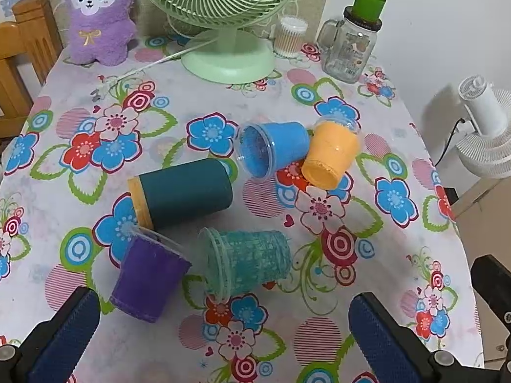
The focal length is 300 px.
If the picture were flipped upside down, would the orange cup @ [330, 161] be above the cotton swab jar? Yes.
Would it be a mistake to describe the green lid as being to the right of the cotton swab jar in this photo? No.
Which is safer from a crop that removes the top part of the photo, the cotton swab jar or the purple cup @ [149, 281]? The purple cup.
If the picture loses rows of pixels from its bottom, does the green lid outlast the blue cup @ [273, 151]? Yes.
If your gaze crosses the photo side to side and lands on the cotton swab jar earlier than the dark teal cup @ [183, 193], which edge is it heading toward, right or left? Left.
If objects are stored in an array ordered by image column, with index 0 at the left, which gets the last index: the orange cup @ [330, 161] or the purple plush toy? The orange cup.
